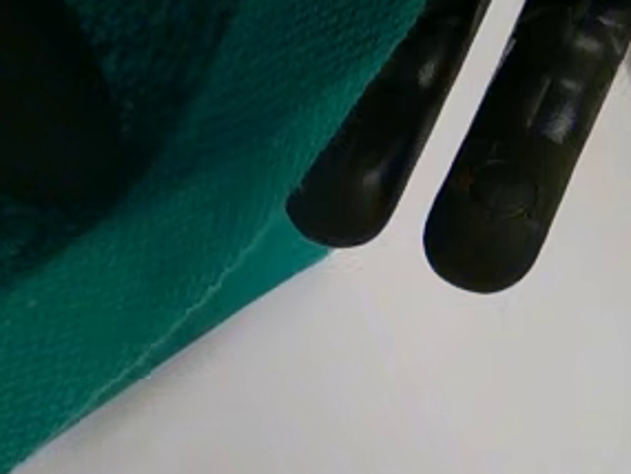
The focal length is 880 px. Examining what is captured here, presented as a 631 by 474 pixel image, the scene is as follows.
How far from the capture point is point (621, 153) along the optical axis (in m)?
0.55

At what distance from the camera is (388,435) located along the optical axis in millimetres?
283

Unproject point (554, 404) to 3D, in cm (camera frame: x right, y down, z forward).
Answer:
(10.0, 7.1, 38.1)

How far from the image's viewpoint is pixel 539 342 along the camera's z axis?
38.6 cm

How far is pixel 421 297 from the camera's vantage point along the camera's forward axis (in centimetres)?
32.0

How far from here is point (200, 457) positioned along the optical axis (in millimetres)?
218

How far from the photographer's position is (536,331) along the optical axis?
386mm

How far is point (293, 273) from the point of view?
0.876ft

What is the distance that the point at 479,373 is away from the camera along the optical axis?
1.109 ft

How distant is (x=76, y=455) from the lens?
0.624ft

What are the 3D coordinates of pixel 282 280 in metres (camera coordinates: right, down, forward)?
(-0.010, 0.013, 0.262)

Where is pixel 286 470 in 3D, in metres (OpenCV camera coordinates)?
(-0.008, 0.065, 0.242)
